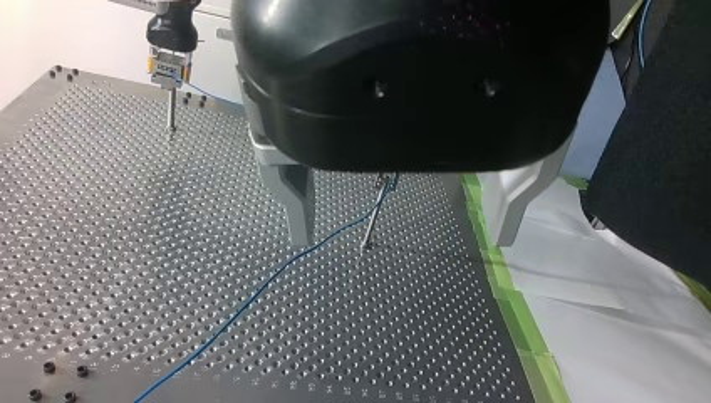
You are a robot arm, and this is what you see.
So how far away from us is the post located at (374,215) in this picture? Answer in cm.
Around 74.4 cm
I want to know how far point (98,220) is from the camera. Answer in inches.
Around 26.6 in
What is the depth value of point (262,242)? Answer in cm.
Around 72.2 cm
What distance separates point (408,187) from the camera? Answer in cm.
Around 95.2 cm
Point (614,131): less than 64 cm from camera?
No
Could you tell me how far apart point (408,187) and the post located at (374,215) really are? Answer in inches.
Around 8.9 in
